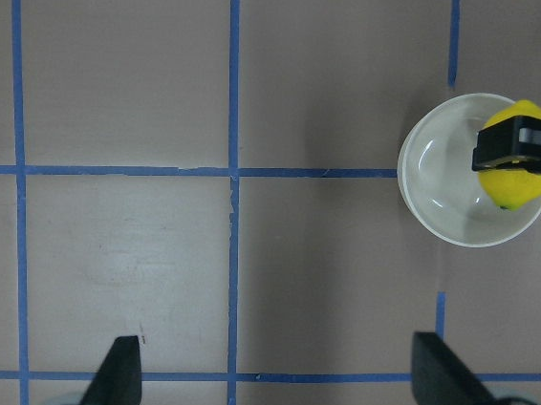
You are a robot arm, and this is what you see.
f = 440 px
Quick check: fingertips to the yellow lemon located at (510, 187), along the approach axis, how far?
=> ~23.7 centimeters.
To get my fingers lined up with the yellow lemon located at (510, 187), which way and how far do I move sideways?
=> Right by 22.6 centimeters.
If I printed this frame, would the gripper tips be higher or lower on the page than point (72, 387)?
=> Higher.
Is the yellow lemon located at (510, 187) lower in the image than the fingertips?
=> No.
